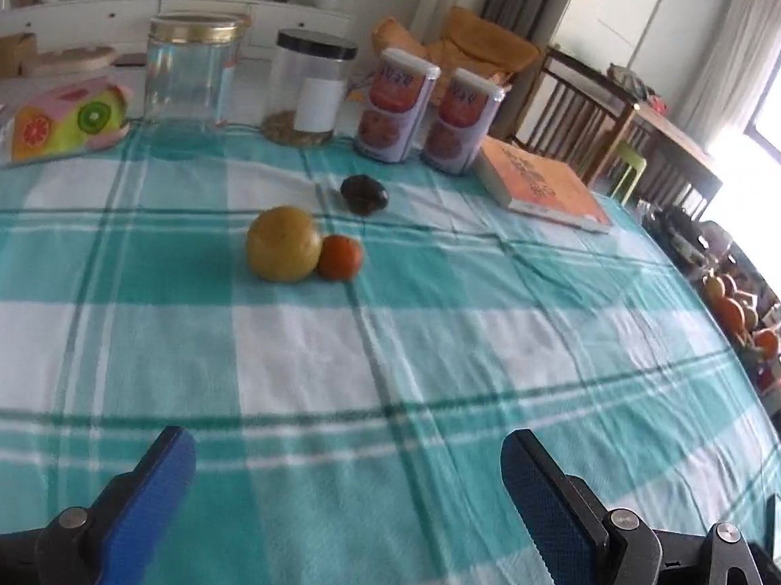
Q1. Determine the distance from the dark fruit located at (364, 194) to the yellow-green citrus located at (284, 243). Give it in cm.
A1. 11.9 centimetres

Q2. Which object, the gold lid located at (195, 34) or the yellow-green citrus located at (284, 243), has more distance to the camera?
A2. the gold lid

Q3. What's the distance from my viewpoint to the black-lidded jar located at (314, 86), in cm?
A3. 35.7 centimetres

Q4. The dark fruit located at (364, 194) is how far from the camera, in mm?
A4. 332 millimetres

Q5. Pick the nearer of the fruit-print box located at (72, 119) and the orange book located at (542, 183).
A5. the fruit-print box

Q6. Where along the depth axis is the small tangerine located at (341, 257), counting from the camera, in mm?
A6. 272 millimetres

